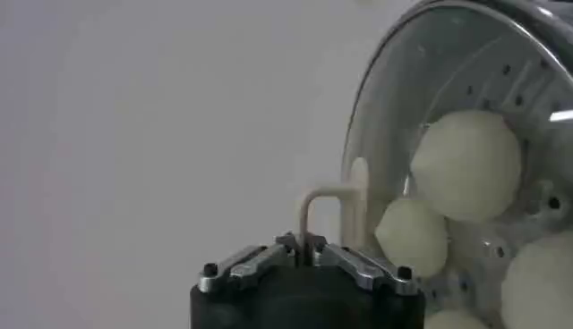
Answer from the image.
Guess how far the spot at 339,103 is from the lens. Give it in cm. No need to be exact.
Approx. 49 cm.

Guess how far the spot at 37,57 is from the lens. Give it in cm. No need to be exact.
Approx. 45 cm.

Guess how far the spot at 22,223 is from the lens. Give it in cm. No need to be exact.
Approx. 48 cm.

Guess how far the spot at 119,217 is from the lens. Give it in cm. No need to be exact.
Approx. 49 cm.

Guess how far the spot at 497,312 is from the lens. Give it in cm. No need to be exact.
Approx. 20 cm.

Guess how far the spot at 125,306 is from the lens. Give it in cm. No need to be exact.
Approx. 50 cm.

